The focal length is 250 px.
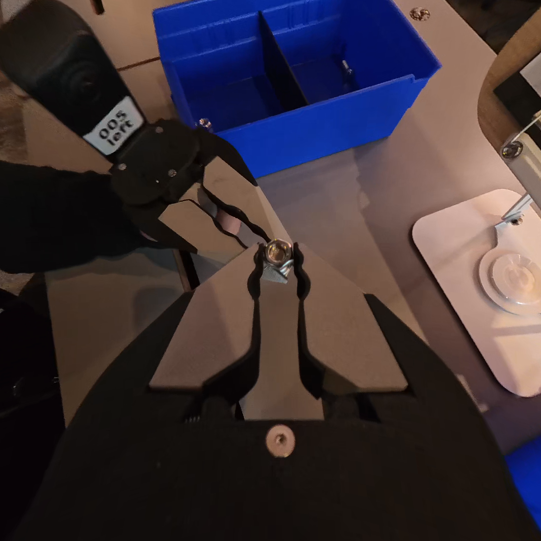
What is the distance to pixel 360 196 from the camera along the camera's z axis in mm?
339

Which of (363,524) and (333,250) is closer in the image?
(363,524)

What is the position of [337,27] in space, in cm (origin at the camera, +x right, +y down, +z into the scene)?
(10.7, -37.9, 38.3)

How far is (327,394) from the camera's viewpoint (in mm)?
70

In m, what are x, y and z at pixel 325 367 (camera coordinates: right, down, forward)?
(0.015, 0.026, 0.068)

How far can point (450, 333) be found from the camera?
282 mm

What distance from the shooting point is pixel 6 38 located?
0.376 ft

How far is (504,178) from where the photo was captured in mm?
335

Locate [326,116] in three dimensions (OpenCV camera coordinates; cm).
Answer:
(6.4, -17.3, 27.7)

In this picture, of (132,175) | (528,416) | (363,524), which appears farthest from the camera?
(528,416)

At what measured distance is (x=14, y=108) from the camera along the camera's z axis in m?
1.452

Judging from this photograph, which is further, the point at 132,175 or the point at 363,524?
the point at 132,175

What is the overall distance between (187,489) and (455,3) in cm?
260.0

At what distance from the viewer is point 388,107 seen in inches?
11.71

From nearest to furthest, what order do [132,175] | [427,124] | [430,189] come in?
[132,175], [430,189], [427,124]

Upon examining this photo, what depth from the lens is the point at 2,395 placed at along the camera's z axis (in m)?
0.305

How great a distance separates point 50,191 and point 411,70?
0.432 m

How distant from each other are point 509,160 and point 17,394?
55.2 centimetres

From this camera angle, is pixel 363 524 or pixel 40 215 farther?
pixel 40 215

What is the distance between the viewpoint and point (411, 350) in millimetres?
72

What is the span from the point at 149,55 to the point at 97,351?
0.483m

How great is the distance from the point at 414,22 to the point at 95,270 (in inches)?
26.04
